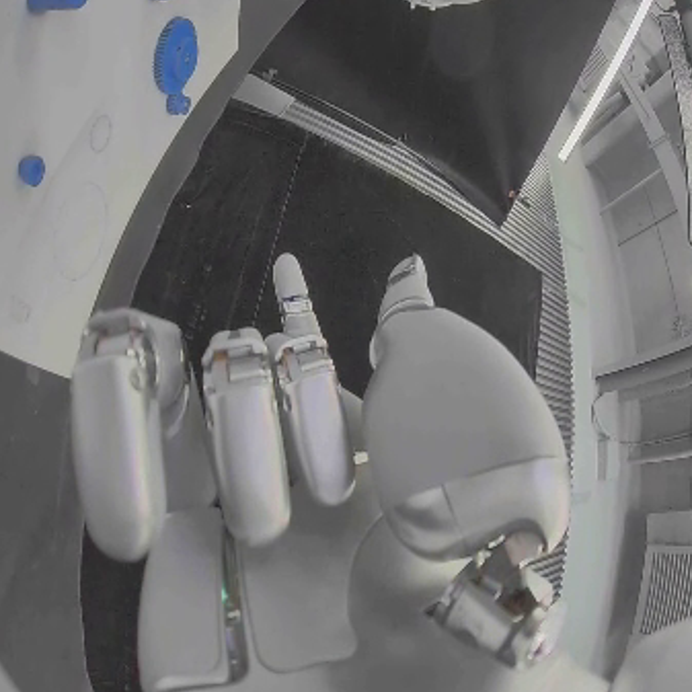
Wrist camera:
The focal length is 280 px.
### Checking: how far is the spot at (362, 241) from my camera right now?
88.1 cm.

### Looking at this photo, what's the depth of the spot at (356, 245)?
87.5 cm.

### how far is the spot at (362, 241) from the spot at (440, 23) in real life
69.4 cm.

### From this vantage point, how far off is the spot at (440, 23)?
64.2 cm.

### In terms of distance to the camera, which is greater: the spot at (206, 335) or the spot at (179, 81)?
The spot at (206, 335).

### Distance of the spot at (210, 206) from the lens?
72.4 cm.

### How far is the spot at (323, 50) from where the picture was taken?
74.2 cm.

